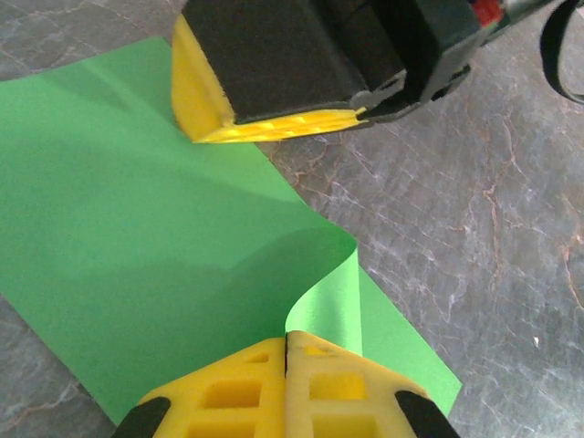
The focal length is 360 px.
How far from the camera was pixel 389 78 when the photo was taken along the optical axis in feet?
0.300

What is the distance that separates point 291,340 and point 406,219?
0.108 m

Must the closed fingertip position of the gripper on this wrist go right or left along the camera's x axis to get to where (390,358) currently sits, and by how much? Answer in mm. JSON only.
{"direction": "right", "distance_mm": 39}

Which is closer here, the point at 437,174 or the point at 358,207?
the point at 358,207

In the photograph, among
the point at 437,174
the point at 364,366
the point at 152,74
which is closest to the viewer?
the point at 364,366

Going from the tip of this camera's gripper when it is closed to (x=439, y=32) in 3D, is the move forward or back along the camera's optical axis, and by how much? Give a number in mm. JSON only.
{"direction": "back", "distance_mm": 20}

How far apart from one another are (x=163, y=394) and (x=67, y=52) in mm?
129

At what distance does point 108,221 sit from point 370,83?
3.53 inches

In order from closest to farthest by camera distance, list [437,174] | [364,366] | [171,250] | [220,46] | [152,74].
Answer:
[364,366] → [220,46] → [171,250] → [152,74] → [437,174]

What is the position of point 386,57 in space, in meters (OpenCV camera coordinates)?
(0.025, -0.041, 0.091)

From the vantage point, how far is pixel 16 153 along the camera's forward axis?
0.111 meters

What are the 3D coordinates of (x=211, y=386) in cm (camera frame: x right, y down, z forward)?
(-1.5, 3.2, 6.9)

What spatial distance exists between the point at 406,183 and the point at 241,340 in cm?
11.4

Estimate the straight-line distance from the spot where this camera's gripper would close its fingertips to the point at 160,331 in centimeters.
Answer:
4.3

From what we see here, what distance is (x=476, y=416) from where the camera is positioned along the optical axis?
0.483 ft

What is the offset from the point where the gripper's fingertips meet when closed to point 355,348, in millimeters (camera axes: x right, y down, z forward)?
(24, 13, 40)

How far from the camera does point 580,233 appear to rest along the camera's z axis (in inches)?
9.34

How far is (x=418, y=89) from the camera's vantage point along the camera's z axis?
103 mm

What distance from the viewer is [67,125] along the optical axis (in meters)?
0.121

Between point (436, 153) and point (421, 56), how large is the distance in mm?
129

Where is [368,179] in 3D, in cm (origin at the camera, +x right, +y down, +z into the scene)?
(3.8, -1.9, 17.1)

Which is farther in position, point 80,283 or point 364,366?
point 80,283

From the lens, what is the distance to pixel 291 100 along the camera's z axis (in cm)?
9.5

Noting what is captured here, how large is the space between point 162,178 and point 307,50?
68 mm

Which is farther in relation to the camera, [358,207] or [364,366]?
[358,207]

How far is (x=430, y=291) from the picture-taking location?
0.162 metres

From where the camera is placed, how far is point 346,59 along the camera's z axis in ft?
0.302
